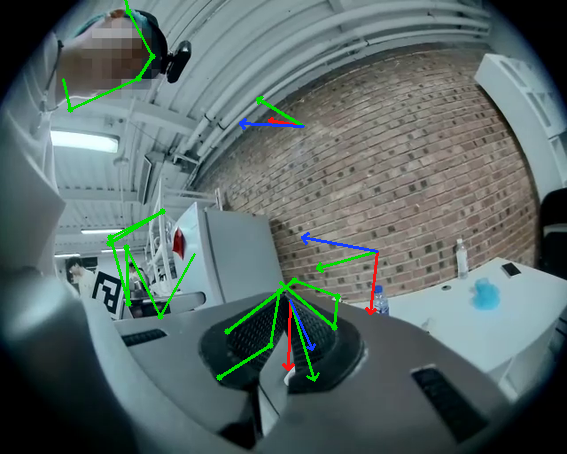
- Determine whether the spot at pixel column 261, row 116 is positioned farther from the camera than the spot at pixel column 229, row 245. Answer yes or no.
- Yes.
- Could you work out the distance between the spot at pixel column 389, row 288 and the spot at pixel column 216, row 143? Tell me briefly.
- Close to 2.020 m.
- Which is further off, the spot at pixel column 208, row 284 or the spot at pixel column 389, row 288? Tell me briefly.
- That's the spot at pixel column 389, row 288.
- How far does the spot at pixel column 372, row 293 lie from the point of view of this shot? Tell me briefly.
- It's about 0.693 m away.
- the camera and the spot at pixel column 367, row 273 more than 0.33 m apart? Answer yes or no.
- Yes.
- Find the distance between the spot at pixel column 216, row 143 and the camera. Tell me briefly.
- Looks like 1.270 m.
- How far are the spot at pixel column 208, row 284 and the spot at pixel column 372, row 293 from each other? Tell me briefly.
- About 0.908 m.
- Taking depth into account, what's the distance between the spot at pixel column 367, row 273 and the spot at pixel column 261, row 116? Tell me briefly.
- About 1.691 m apart.
